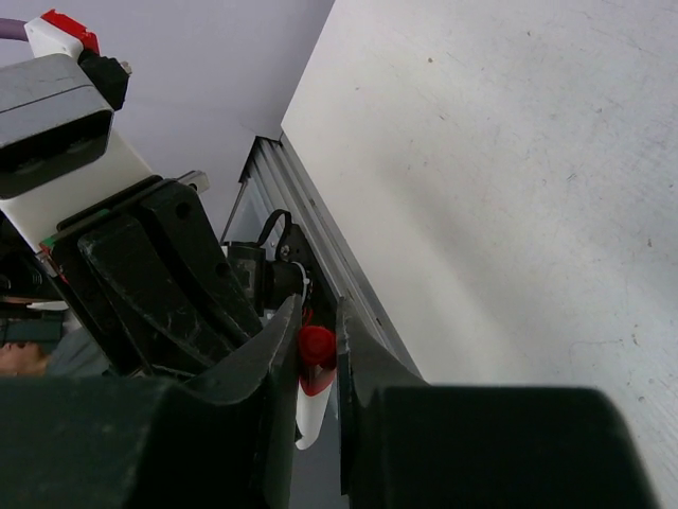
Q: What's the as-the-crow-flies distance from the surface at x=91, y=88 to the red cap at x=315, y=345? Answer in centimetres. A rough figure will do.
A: They're about 11 cm apart.
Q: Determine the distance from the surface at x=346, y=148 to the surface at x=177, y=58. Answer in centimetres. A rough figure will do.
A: Just about 30 cm.
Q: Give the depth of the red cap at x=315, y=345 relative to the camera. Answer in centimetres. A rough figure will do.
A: 12 cm.
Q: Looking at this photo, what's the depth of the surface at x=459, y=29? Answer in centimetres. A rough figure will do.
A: Close to 38 cm.
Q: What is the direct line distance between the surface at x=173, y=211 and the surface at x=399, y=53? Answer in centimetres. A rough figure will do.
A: That's roughly 37 cm.
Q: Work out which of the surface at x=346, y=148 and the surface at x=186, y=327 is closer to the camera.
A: The surface at x=186, y=327.
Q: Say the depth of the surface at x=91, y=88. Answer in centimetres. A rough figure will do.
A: The depth is 14 cm.
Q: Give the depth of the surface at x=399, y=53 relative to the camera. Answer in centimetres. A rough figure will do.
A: The depth is 45 cm.
